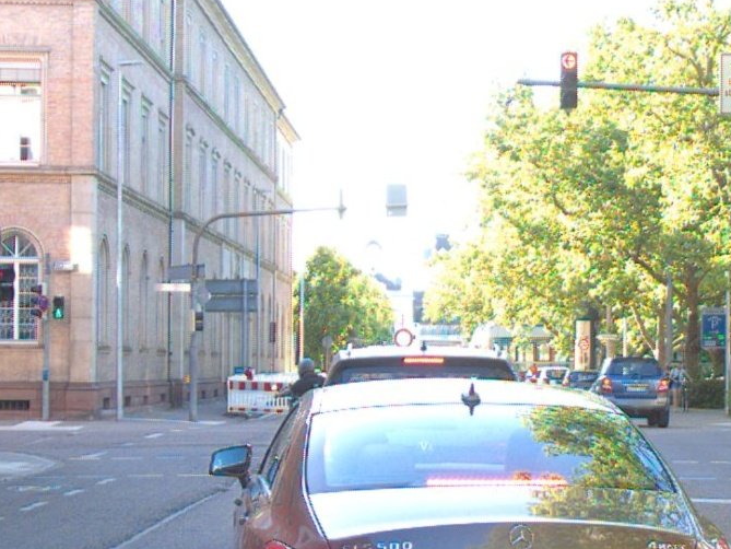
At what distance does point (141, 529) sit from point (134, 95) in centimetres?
3499

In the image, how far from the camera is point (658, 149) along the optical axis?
56.9 metres

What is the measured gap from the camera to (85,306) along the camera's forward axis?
44.7 m

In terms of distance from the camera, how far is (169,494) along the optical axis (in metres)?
21.4

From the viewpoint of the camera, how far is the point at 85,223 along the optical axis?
44.8 meters

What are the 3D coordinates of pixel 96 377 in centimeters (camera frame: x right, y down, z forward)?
(-671, 248, 4470)

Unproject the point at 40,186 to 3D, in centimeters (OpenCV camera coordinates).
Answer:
(-809, -208, 4492)

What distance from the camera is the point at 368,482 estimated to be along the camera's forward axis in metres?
6.16

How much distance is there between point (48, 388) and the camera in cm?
4439

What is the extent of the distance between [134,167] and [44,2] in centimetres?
679

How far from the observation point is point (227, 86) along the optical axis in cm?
6985

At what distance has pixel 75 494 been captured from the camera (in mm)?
21454

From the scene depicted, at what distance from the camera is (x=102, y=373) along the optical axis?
4598cm

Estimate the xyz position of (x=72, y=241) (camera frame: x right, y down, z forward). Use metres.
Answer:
(-7.31, -0.78, 44.83)

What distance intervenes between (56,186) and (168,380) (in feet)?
41.1

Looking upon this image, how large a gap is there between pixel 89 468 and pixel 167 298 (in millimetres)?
30120

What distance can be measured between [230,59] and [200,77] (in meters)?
8.45

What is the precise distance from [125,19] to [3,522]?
32.8 meters
